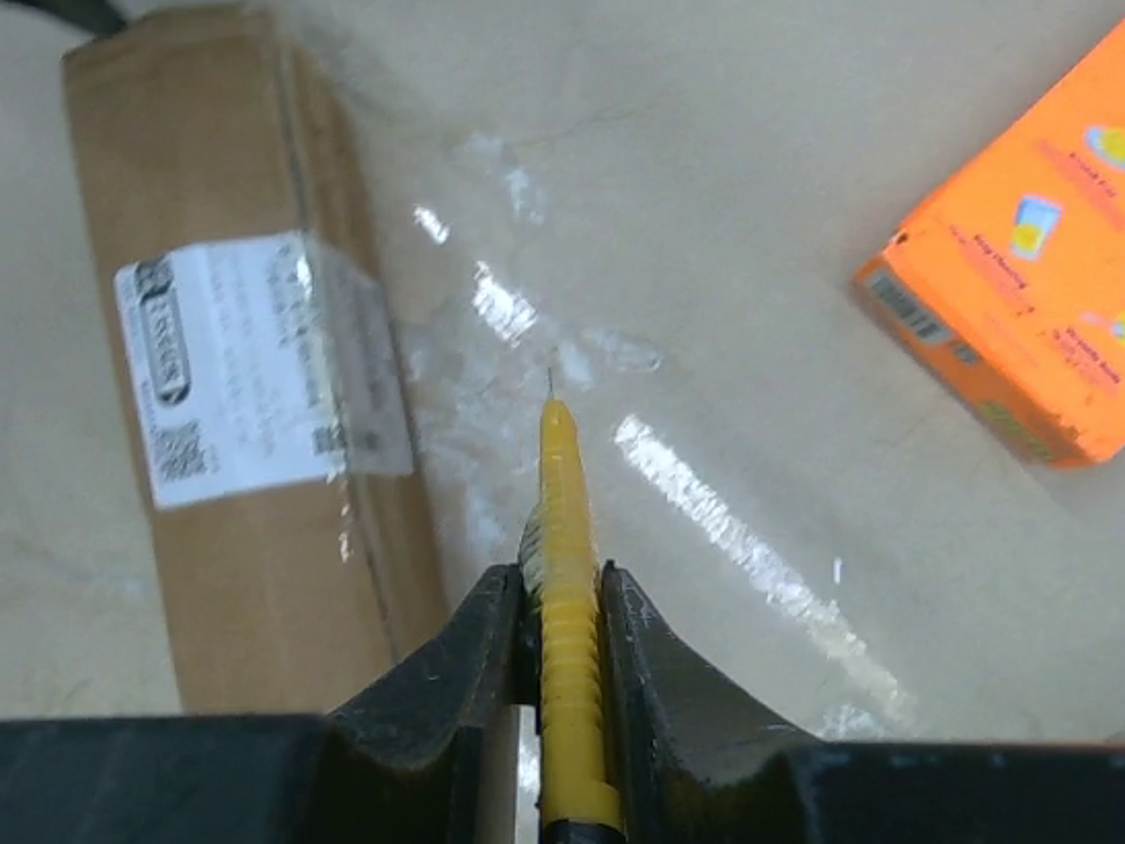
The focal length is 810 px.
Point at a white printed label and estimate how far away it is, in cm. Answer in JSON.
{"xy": [230, 339], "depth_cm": 24.4}
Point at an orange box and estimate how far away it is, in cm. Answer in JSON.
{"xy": [1048, 280], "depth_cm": 26.7}
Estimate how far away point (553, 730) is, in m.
0.102
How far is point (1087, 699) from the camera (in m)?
0.305
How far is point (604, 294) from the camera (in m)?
0.318
